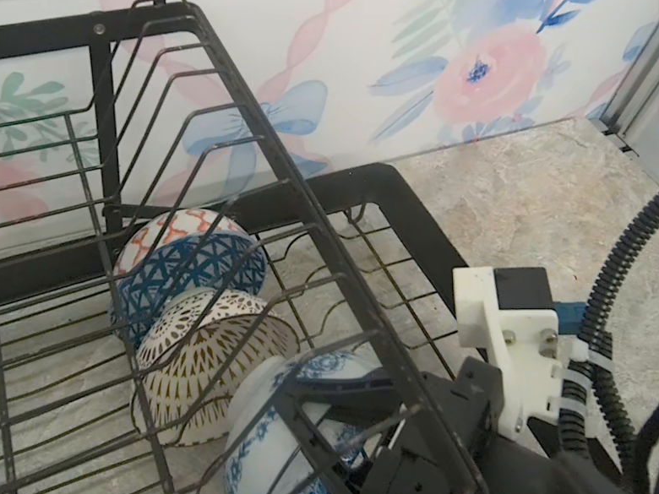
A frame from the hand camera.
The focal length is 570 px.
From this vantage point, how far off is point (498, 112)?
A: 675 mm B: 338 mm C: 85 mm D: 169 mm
A
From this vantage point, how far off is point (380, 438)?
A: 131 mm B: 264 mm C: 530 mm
B
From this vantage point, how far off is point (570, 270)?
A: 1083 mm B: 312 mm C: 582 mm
C
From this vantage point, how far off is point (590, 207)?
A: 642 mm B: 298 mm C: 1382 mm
A
